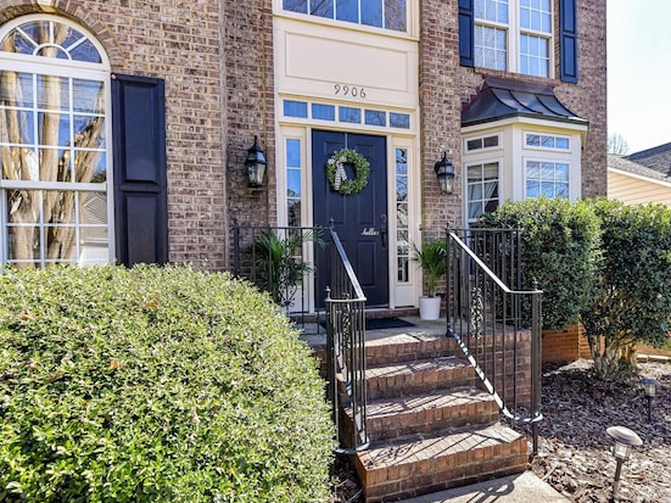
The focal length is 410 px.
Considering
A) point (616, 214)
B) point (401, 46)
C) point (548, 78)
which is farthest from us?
point (548, 78)

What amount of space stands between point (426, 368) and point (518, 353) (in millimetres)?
1193

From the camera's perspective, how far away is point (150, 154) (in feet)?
13.5

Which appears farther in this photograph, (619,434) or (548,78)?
(548,78)

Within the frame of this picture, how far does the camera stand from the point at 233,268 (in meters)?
4.79

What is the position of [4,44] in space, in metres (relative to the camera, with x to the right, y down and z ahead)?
(-2.99, -1.87, 3.87)

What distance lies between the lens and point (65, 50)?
4.00m

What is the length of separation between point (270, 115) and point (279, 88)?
359 mm

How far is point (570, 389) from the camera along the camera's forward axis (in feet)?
16.1

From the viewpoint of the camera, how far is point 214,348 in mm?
1886

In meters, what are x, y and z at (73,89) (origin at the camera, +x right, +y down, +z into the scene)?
(-2.49, -1.54, 4.05)

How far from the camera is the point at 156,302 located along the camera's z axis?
2.16m

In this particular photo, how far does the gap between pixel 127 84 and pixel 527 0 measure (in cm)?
656

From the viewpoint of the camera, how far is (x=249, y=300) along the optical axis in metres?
2.75

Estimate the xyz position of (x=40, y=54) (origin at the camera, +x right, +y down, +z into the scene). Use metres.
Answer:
(-2.72, -1.82, 3.94)

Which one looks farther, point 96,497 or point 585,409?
point 585,409

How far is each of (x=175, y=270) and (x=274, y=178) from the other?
2.29 metres

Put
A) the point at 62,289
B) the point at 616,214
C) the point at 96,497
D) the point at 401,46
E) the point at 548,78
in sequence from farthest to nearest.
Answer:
1. the point at 548,78
2. the point at 401,46
3. the point at 616,214
4. the point at 62,289
5. the point at 96,497

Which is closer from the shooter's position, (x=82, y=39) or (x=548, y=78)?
(x=82, y=39)

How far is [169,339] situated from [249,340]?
36 centimetres

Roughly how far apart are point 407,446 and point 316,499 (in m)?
1.34

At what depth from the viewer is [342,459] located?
2.98 m

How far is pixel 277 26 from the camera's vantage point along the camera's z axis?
206 inches
